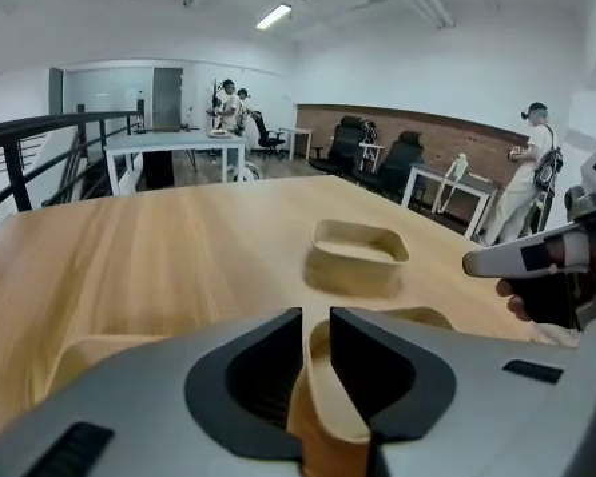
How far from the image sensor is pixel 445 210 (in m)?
2.435

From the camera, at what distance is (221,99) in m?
3.478

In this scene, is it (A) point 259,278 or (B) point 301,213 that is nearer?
(A) point 259,278

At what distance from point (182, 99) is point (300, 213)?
5.586 m

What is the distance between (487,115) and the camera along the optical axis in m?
1.456

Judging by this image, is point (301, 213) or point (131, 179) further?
point (131, 179)

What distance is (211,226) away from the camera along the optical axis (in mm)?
396

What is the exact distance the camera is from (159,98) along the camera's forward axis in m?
3.722

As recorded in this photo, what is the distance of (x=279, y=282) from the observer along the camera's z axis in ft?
0.956

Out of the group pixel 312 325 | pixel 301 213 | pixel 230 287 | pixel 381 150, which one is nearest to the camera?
pixel 312 325

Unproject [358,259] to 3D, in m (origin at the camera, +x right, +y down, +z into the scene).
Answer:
(0.088, 0.033, 0.287)

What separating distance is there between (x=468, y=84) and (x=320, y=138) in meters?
3.017

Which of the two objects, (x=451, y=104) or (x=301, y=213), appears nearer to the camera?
(x=301, y=213)

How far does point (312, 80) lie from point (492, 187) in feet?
13.236

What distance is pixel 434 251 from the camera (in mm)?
388

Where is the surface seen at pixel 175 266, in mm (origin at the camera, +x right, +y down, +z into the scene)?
(-187, 47, 289)

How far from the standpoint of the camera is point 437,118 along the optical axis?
201.2 cm

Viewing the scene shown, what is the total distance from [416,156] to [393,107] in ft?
3.833

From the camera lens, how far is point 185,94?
3.848m

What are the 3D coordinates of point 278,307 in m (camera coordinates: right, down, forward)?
(-0.025, 0.089, 0.254)

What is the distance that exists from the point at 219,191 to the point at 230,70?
4650mm

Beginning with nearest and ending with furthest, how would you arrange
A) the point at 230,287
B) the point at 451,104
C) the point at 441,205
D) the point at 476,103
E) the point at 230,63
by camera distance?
1. the point at 230,287
2. the point at 476,103
3. the point at 451,104
4. the point at 441,205
5. the point at 230,63

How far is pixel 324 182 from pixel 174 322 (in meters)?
0.647
